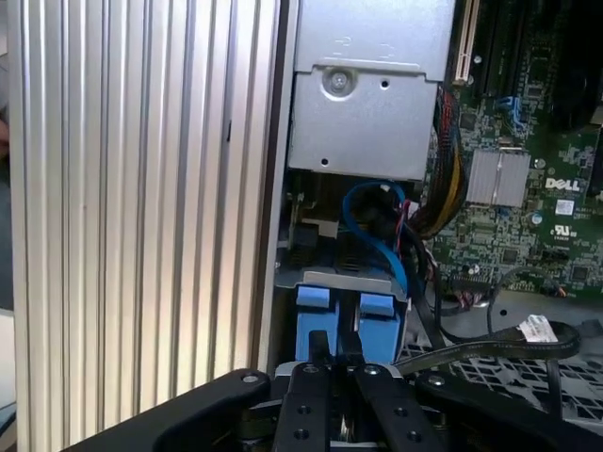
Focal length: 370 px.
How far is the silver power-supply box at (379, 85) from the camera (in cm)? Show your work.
Physical span ≈ 6.2 cm
Endpoints: (295, 79), (435, 90)
Apparent span = √((435 − 295)² + (90 − 79)²) = 140 px
Depth = focal length × physical span / apparent span = 370 × 6.2 / 140 = 16.4 cm
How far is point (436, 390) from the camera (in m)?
0.10
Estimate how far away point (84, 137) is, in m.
0.36
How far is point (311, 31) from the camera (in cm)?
16.1
